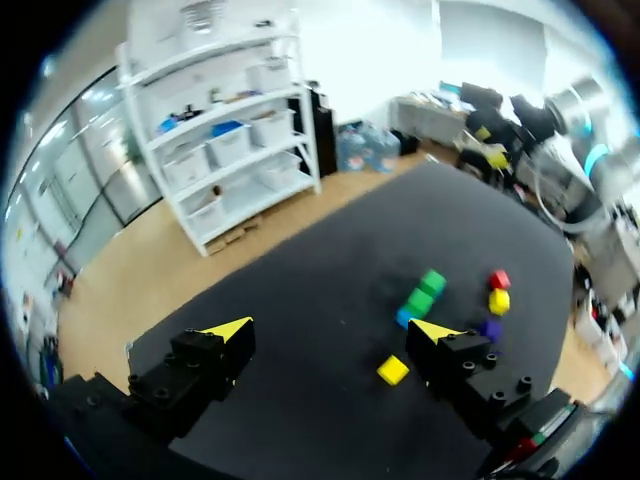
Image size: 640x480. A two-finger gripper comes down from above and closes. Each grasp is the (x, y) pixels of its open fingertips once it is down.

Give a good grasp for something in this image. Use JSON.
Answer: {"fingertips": [[378, 384], [402, 359]]}

